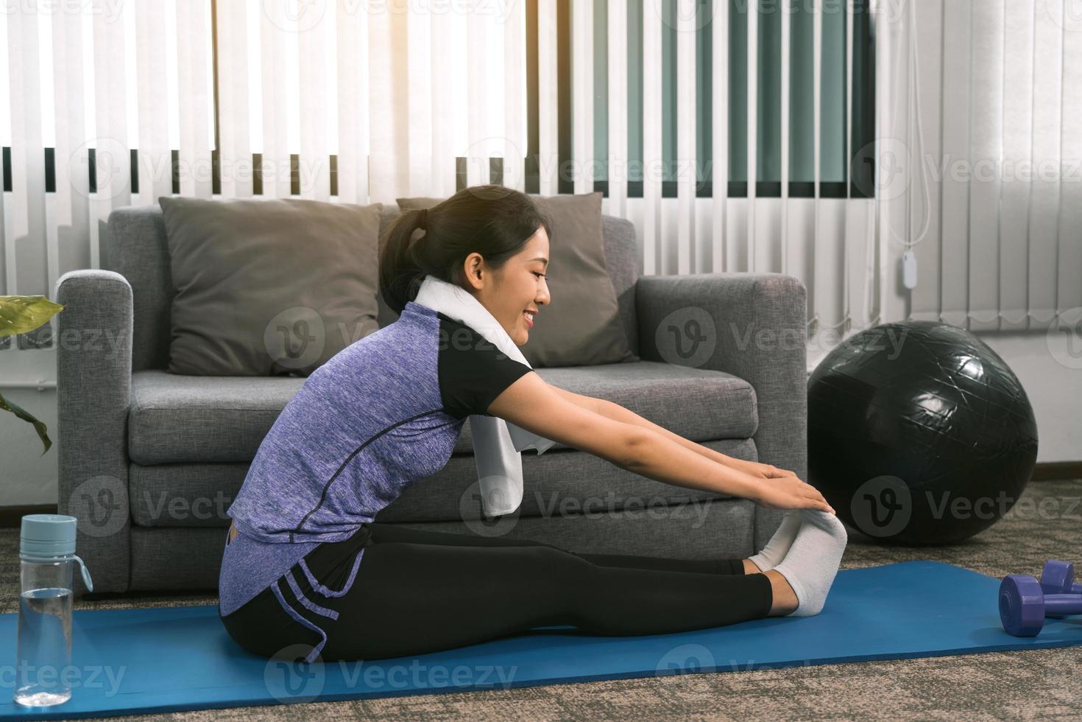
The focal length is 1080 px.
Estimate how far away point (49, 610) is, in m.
1.491
